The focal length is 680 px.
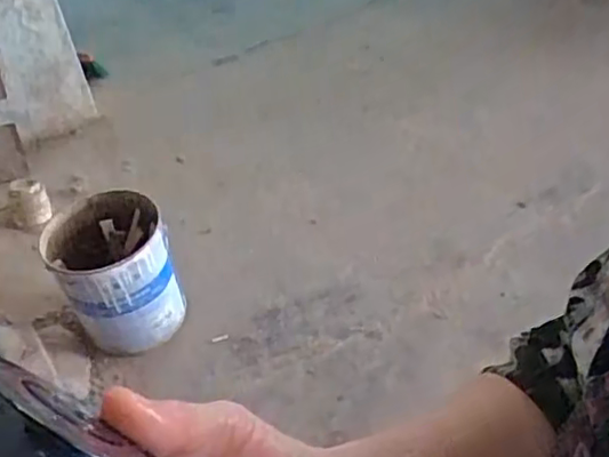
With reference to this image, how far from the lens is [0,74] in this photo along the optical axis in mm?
2342

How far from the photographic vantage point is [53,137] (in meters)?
2.56

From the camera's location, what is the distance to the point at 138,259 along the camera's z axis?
157.1 cm

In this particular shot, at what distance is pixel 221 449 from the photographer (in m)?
0.23

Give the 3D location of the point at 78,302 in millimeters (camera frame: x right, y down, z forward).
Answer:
(-558, 182, 1665)

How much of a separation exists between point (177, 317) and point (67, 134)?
118.2cm

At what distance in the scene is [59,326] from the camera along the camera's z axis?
1849 mm

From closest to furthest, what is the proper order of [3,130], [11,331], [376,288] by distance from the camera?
[11,331]
[376,288]
[3,130]

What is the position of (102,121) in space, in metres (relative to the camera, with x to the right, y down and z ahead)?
(-0.835, -0.441, 2.788)

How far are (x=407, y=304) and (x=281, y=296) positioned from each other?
33.0cm

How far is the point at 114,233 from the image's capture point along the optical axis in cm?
170.7

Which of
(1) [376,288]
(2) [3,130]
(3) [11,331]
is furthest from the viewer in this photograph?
(2) [3,130]

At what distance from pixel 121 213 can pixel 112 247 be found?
92 mm

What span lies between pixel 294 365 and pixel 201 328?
0.28 meters

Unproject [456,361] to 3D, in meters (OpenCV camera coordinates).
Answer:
(0.367, 0.322, 1.651)

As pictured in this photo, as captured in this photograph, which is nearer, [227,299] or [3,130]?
[227,299]

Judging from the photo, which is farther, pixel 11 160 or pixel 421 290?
pixel 11 160

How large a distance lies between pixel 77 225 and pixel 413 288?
875 millimetres

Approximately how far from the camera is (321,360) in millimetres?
1666

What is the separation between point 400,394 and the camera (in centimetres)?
160.6

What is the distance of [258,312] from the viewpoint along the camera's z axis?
178.0 centimetres

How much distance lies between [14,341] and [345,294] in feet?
2.75
